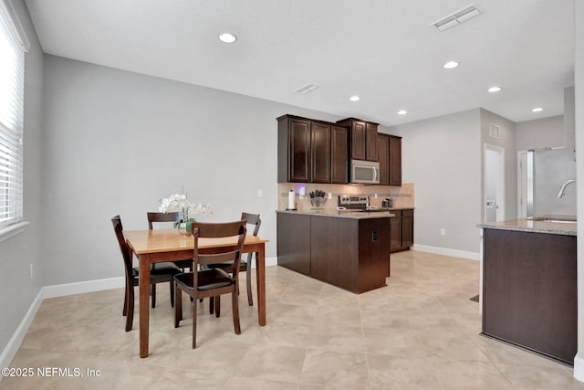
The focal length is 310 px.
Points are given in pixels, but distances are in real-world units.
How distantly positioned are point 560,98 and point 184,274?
5.60 m

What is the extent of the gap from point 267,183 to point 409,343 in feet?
9.92

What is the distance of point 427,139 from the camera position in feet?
19.1

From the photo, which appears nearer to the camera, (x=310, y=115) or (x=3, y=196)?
(x=3, y=196)

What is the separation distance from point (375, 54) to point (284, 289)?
2685 millimetres

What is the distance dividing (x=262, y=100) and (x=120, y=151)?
6.86 feet

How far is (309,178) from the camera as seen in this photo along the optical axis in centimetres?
480

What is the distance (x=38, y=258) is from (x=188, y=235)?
5.49ft

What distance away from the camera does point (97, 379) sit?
1809 millimetres

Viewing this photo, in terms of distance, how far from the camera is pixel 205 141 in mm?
4160

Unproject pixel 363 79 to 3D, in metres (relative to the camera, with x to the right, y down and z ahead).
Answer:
(0.89, -1.43, 3.88)

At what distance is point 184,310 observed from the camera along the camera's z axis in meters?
2.87

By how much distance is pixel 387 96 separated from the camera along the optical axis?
4.52 metres

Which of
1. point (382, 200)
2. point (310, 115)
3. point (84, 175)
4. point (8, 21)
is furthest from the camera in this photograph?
point (382, 200)

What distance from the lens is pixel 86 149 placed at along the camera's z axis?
3.39 metres

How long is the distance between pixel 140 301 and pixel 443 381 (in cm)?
190

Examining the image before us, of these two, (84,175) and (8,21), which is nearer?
(8,21)

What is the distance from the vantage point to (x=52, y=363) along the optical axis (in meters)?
1.97

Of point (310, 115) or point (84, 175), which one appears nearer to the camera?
point (84, 175)

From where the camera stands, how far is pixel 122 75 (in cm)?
360

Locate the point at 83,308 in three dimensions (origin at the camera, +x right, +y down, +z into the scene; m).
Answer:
(-1.95, 1.06, 2.91)

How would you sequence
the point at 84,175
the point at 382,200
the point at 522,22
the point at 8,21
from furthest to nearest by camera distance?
the point at 382,200
the point at 84,175
the point at 522,22
the point at 8,21

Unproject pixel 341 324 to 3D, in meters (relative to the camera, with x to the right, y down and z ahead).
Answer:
(0.41, 1.07, 2.57)
